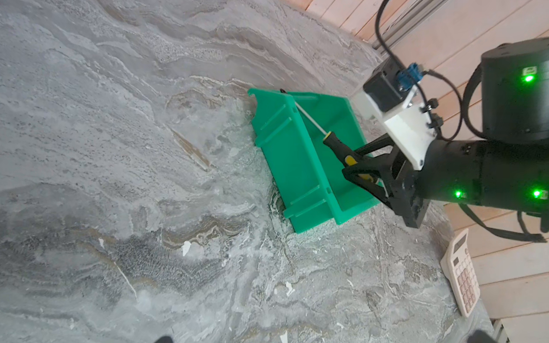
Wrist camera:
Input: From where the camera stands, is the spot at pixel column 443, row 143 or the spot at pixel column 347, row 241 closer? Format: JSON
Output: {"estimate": "spot at pixel column 443, row 143"}
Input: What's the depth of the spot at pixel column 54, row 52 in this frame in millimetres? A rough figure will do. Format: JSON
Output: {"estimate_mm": 283}
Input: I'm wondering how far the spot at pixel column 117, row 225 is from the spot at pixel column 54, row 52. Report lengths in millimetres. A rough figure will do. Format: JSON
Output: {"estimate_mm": 149}
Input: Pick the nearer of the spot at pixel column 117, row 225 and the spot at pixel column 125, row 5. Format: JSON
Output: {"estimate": "spot at pixel column 117, row 225"}
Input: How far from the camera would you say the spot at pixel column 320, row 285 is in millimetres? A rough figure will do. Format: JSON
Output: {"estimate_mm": 344}
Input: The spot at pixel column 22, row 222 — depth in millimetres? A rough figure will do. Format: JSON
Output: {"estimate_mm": 226}
